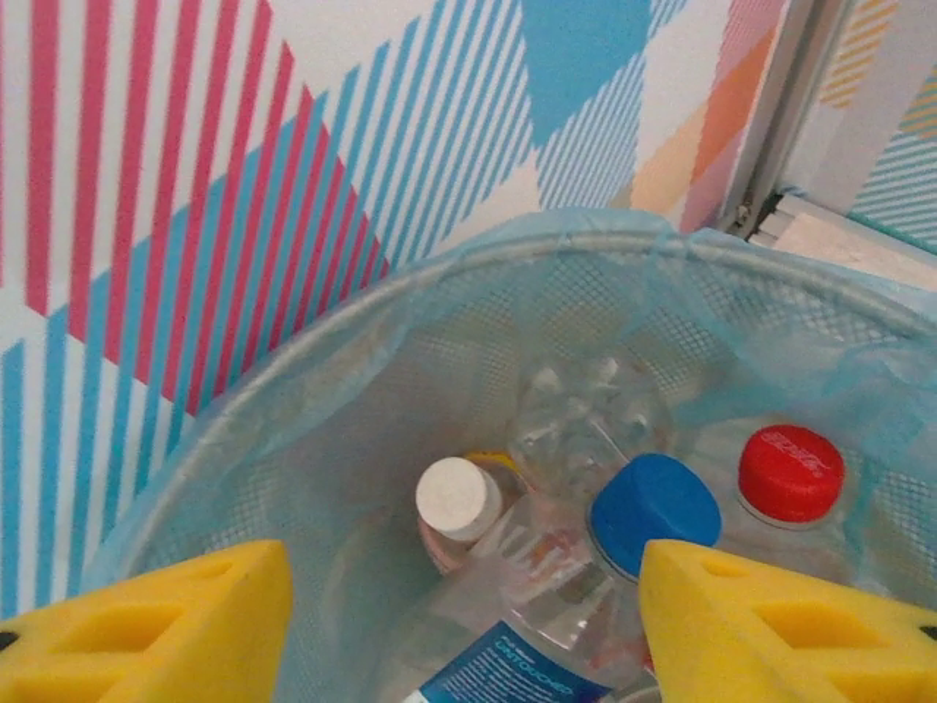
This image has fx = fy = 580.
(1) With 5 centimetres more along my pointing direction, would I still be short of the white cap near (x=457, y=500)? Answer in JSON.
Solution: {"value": true}
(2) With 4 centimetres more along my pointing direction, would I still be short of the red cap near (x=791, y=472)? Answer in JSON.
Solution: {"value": true}
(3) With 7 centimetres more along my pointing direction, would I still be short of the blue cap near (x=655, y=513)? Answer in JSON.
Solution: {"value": false}
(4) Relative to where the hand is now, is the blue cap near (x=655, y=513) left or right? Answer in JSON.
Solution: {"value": "right"}
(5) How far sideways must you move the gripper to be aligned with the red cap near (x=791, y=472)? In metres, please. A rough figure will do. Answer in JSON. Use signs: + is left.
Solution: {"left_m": -0.11}
